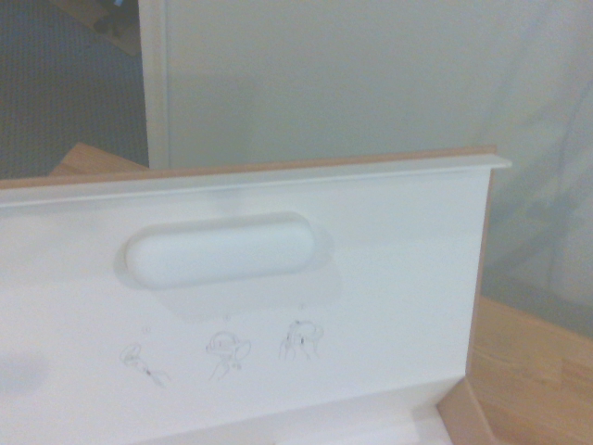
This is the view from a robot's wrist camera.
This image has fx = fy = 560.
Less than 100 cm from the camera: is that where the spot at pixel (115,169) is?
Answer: Yes.
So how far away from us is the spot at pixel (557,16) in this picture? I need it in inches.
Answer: 29.1
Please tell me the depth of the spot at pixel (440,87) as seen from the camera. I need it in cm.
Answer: 86.7
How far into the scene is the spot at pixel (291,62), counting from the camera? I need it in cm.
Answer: 91.8
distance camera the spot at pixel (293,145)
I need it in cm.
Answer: 104.9
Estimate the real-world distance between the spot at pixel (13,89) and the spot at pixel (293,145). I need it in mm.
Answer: 1372
